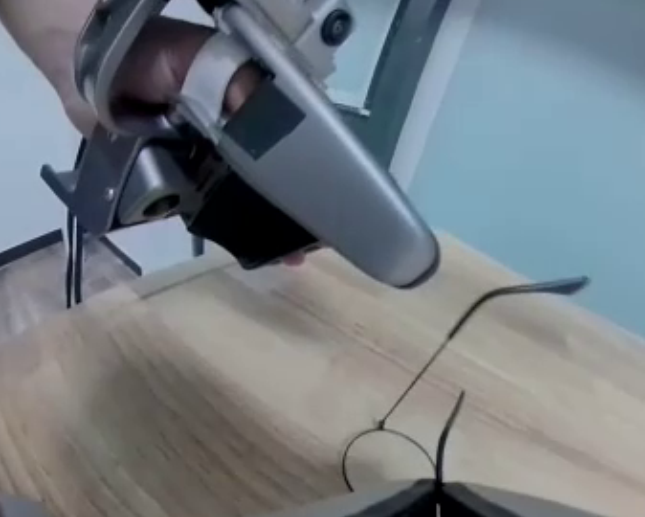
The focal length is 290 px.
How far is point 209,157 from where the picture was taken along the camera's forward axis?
138 millimetres

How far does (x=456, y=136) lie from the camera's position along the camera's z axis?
84.2 centimetres

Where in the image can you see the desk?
(161, 416)

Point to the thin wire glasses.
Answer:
(431, 362)

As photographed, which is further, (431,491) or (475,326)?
(475,326)

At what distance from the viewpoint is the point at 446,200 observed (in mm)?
901

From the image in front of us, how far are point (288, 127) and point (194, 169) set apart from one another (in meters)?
0.069

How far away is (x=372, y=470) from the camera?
0.126 meters

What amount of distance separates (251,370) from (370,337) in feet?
0.318

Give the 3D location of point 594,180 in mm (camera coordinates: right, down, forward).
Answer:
(713, -277, 594)

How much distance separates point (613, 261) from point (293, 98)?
0.965m

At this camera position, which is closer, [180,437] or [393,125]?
[180,437]

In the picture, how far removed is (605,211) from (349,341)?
861 millimetres

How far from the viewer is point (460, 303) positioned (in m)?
0.314

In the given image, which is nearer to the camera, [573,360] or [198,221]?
[198,221]

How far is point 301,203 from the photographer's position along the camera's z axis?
94 millimetres

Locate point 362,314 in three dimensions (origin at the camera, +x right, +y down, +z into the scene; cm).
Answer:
(3.5, 5.0, 26.1)

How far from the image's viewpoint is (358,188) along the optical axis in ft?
0.290

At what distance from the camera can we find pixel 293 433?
147 mm
